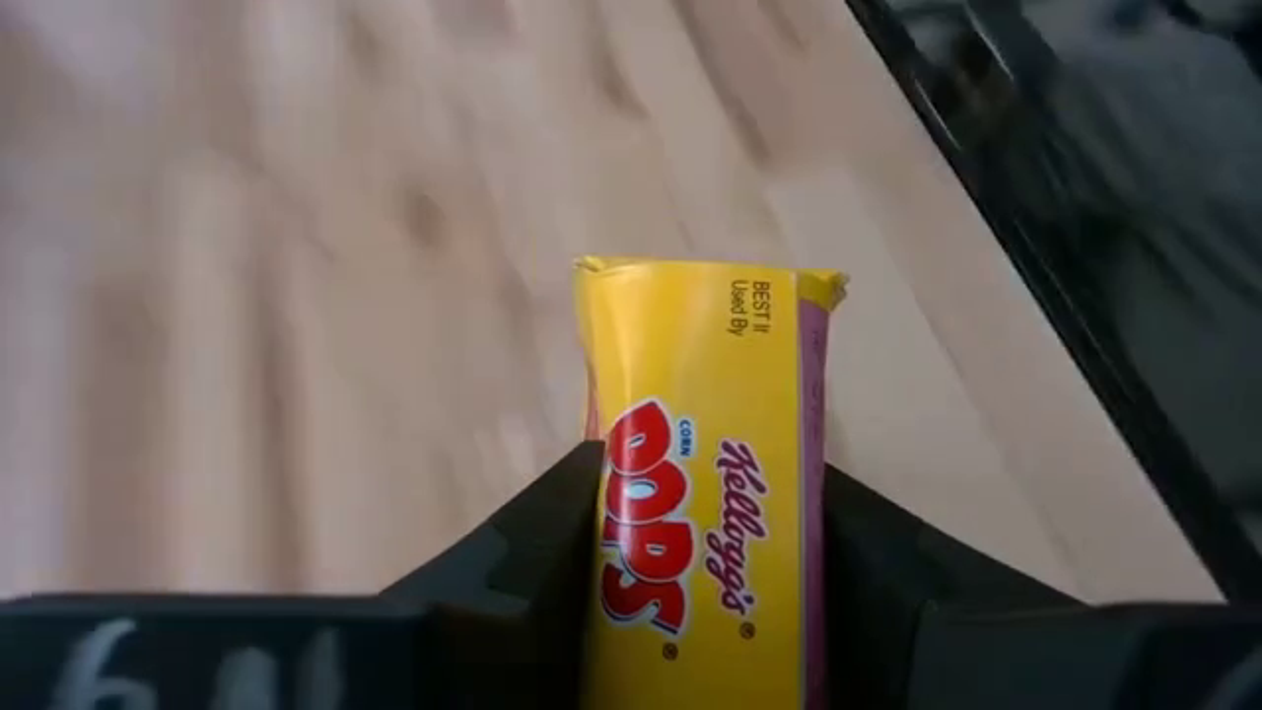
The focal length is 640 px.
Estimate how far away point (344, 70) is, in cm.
35.5
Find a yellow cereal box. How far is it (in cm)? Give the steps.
Position in the image: (702, 332)
Edges: (602, 484), (821, 484)
Size in the image = 821 − 602 = 219 px
Actual size ≈ 2.7 cm
Distance from the camera = focal length × actual size ÷ size in the image = 640 × 2.7 ÷ 219 = 7.9 cm
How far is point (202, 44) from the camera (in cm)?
36.2
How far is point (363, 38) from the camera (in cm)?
36.6
